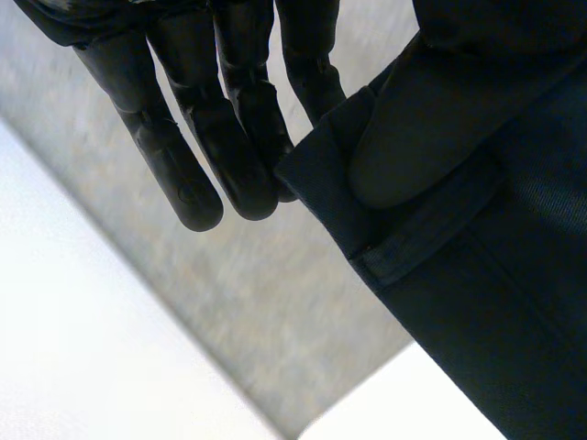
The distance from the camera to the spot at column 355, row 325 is 27.5 inches.
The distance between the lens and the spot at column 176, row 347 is 26.3 inches.
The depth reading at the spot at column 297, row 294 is 27.5 inches.
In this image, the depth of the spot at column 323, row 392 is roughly 27.9 inches.
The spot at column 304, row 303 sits 27.5 inches from the camera.
